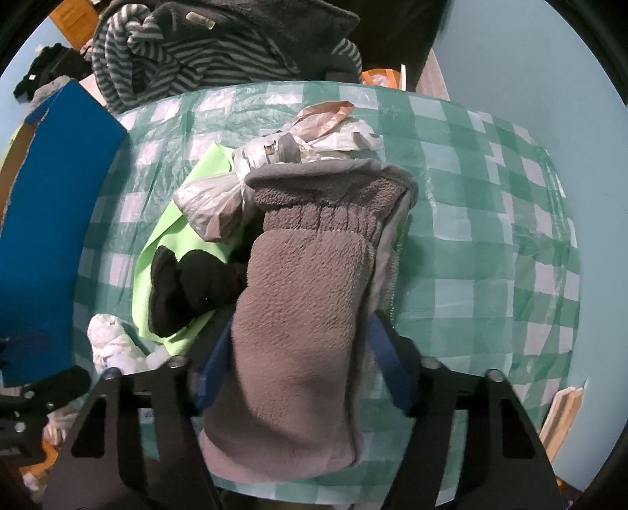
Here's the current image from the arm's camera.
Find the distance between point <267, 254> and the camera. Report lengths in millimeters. It's 94 millimetres away.
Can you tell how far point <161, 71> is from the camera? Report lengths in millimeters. Around 316 millimetres.
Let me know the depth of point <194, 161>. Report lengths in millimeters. Estimated at 186 millimetres.
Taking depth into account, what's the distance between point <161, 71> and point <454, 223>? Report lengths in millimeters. About 549 millimetres.
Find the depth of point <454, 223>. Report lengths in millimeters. Roughly 161 millimetres from the viewpoint.
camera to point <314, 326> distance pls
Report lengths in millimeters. It's about 88 millimetres away.
